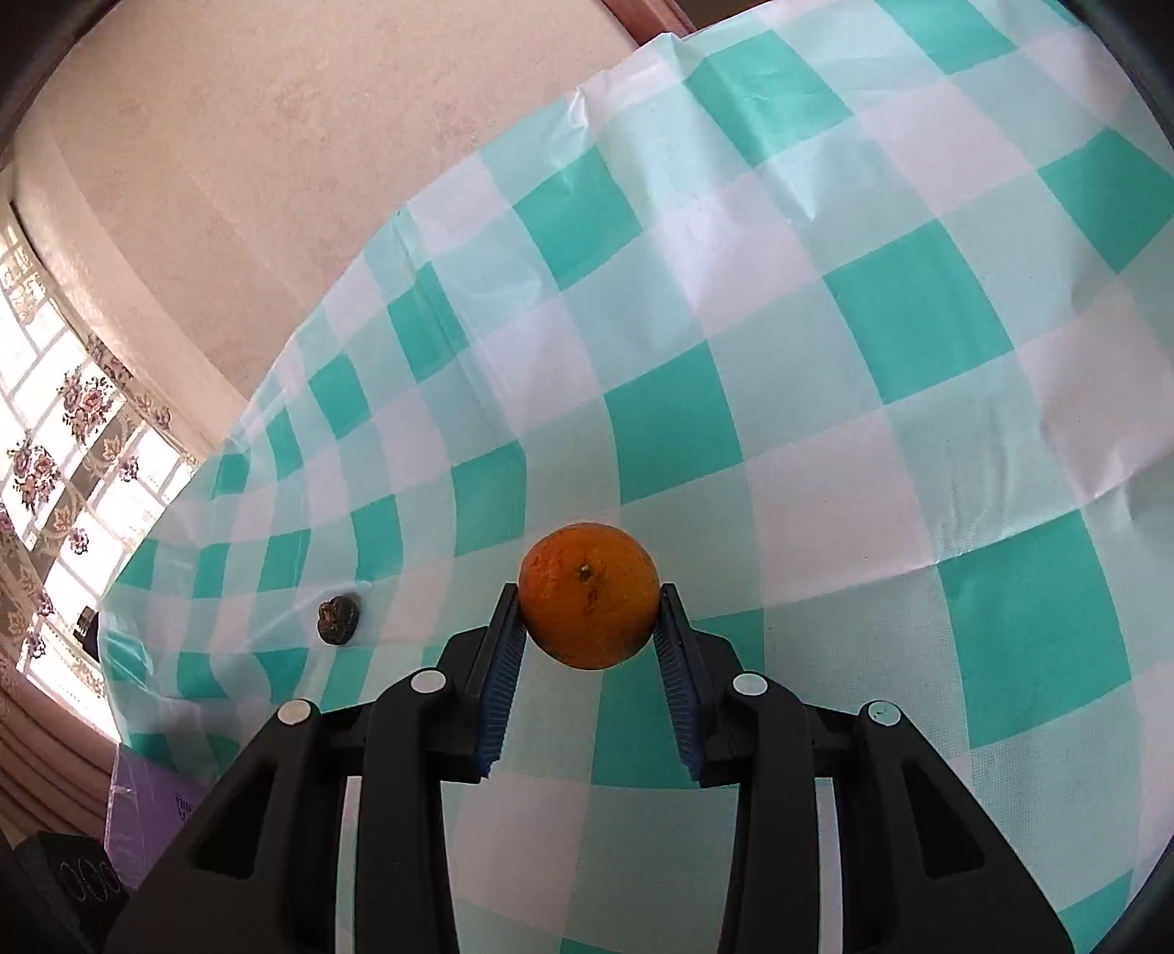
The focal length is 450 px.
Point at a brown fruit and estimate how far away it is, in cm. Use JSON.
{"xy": [588, 588], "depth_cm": 10.3}
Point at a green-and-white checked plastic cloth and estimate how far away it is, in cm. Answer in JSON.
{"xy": [813, 303], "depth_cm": 14.9}
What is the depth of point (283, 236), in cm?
61.8
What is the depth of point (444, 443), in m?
0.271
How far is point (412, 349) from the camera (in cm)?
25.6
